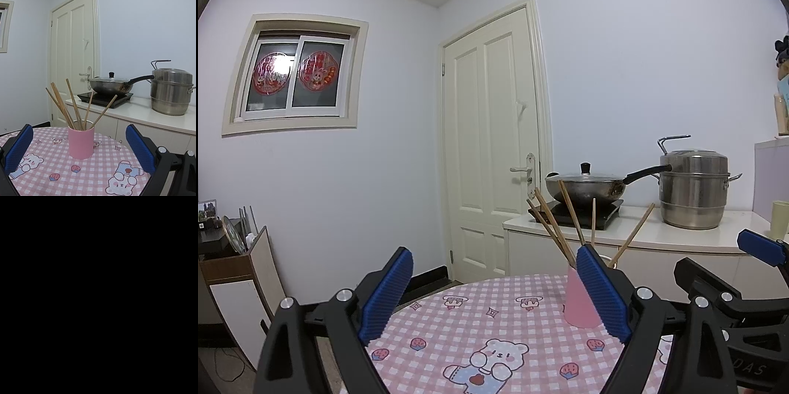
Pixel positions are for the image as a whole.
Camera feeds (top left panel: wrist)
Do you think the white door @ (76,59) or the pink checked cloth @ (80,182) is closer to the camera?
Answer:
pink checked cloth
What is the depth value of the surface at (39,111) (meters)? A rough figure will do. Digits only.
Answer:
1.69
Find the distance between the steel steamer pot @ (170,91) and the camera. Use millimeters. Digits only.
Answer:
514
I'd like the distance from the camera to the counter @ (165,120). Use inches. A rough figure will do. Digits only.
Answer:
19
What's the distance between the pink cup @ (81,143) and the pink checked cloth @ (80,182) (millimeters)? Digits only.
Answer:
117
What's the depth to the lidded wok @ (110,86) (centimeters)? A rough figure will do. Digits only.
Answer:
71
